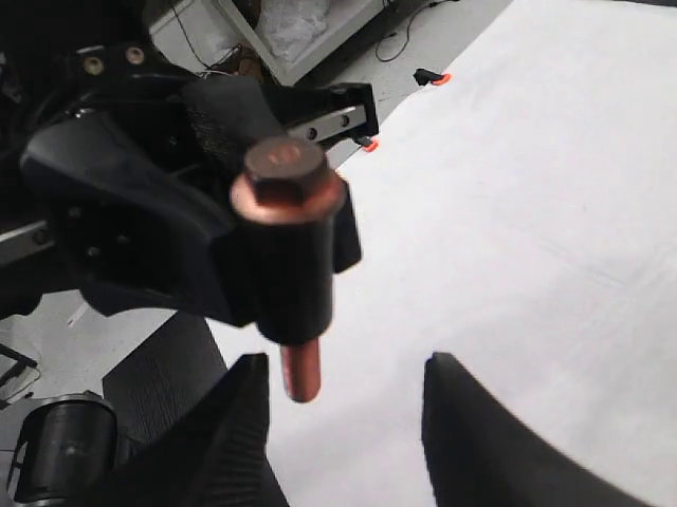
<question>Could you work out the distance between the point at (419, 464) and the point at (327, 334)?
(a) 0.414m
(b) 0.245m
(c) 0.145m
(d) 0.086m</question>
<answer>(a)</answer>
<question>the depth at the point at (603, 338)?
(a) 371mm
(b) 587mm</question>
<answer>(a)</answer>
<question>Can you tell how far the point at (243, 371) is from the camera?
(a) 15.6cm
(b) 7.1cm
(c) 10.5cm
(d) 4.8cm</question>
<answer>(c)</answer>
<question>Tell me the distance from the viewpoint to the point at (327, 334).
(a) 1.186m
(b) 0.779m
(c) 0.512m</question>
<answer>(c)</answer>
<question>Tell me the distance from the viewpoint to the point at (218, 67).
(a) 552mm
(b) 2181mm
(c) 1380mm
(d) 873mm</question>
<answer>(b)</answer>
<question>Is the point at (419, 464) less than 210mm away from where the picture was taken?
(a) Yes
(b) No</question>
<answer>(a)</answer>
